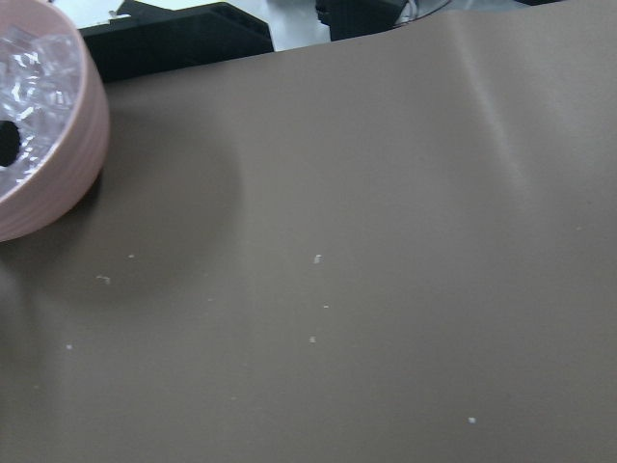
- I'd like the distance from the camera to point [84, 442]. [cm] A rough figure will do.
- around 31 cm
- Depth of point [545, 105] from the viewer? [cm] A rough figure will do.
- around 37 cm
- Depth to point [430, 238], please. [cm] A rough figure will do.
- around 33 cm
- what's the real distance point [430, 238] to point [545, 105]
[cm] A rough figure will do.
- around 15 cm
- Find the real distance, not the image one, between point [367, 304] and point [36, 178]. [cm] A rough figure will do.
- around 23 cm
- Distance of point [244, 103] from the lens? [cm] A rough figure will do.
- around 40 cm
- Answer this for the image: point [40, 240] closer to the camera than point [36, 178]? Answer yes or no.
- no
